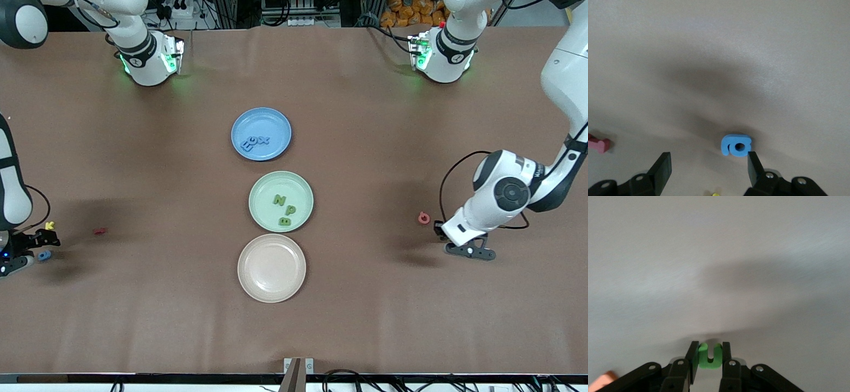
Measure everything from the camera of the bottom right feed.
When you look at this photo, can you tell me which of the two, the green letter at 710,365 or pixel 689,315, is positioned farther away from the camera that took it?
pixel 689,315
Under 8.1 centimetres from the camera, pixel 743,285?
no
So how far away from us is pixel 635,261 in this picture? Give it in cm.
16.6 centimetres
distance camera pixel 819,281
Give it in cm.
16.3 centimetres
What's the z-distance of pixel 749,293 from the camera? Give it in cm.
16.7 centimetres
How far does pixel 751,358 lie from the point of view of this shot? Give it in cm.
17.4 centimetres
